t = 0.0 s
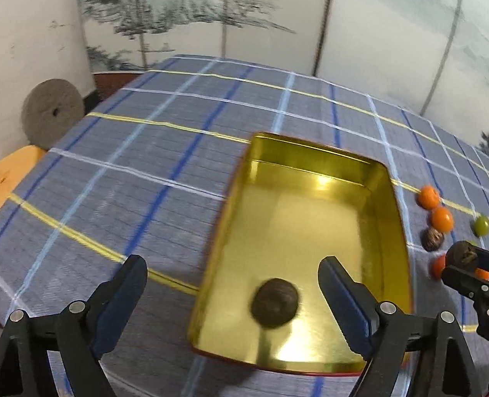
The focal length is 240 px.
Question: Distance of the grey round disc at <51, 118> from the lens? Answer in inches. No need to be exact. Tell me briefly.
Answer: 41 in, roughly.

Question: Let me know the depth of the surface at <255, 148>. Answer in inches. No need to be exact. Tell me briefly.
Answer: Roughly 11 in.

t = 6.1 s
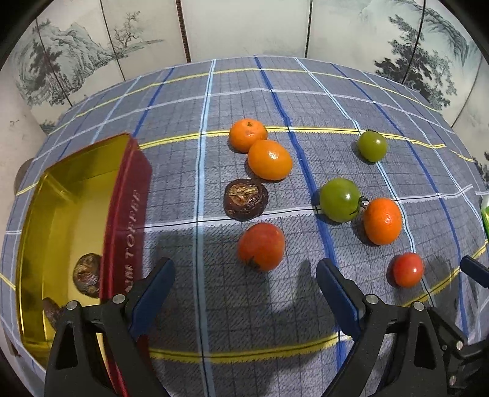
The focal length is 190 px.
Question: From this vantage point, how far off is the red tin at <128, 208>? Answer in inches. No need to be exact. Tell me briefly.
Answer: Looks like 5 in.

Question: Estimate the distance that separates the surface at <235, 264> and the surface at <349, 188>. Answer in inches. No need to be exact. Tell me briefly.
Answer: Close to 4 in.

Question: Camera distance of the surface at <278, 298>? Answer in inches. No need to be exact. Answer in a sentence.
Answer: It's roughly 5 in from the lens.

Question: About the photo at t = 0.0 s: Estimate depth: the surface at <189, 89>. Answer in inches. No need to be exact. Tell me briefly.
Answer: Approximately 17 in.

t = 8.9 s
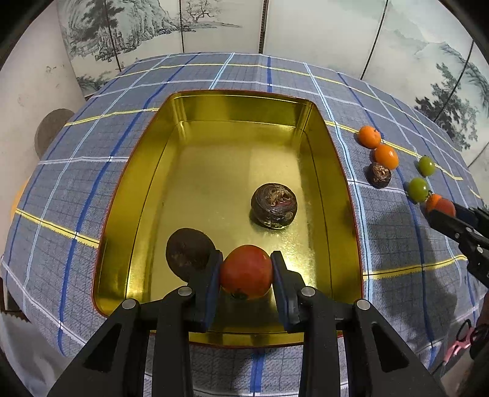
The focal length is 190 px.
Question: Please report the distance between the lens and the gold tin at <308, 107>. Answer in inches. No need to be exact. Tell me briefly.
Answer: 8 in.

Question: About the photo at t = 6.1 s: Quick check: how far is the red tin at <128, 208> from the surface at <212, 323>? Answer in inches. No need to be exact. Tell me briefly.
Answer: ~4 in

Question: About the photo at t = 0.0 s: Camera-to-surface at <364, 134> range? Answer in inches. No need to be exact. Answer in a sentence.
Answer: It's roughly 15 in from the lens.

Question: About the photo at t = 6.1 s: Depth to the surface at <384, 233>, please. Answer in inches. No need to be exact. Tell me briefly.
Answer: Somewhere near 5 in.

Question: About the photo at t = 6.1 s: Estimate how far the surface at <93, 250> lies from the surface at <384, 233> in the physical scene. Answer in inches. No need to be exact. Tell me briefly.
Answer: Just about 11 in.

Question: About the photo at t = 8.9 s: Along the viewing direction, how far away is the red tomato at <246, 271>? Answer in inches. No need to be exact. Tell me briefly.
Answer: About 4 in from the camera.

